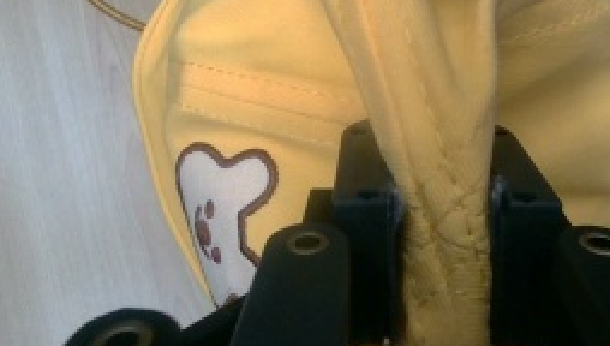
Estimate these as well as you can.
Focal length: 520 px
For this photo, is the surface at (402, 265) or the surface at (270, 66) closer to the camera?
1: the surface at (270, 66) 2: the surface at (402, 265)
2
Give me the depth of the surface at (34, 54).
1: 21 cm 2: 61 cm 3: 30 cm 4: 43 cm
4
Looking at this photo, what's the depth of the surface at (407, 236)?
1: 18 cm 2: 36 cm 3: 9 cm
3
